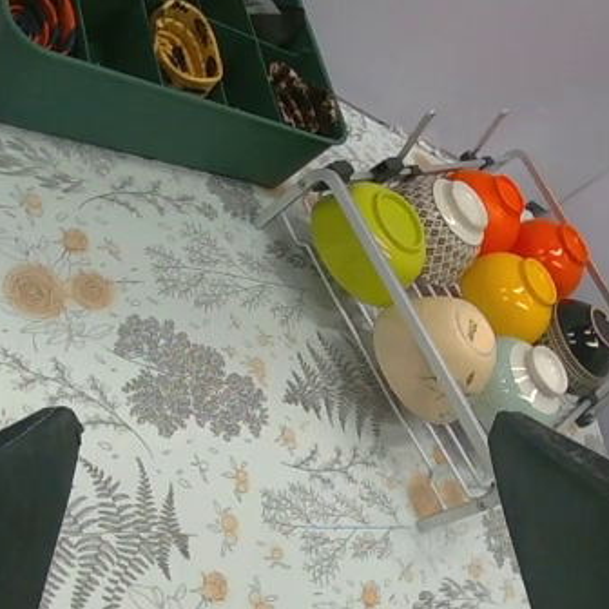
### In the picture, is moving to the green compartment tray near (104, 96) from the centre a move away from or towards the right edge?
away from

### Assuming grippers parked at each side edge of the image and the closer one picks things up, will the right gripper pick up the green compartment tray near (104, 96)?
no

